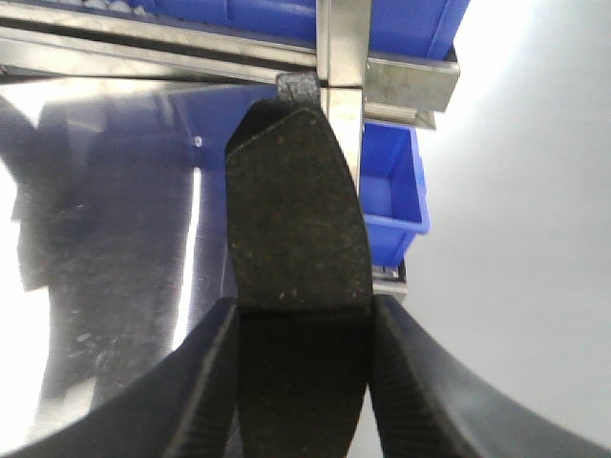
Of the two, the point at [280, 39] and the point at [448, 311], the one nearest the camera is the point at [280, 39].
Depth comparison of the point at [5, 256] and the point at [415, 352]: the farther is the point at [5, 256].
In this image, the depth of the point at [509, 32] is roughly 221.8cm.
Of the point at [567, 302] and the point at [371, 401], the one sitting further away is the point at [567, 302].
